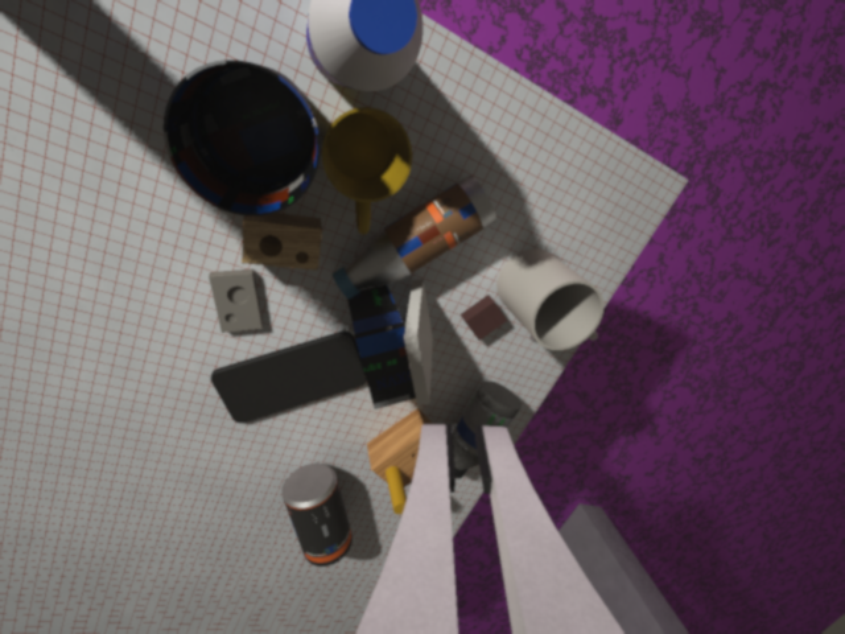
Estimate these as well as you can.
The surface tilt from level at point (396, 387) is 0°.
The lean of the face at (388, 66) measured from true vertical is 26°.
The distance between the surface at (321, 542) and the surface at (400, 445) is 15.4 cm.
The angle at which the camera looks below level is 59°.
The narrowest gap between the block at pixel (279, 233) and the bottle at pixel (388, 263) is 1.6 cm.
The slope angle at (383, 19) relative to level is 0°.
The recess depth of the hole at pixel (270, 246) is 3.3 cm.
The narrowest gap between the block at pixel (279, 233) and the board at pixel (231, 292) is 1.9 cm.
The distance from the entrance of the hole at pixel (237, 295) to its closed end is 0.5 cm.
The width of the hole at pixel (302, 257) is 1.2 cm.
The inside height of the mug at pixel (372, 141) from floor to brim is 5.8 cm.
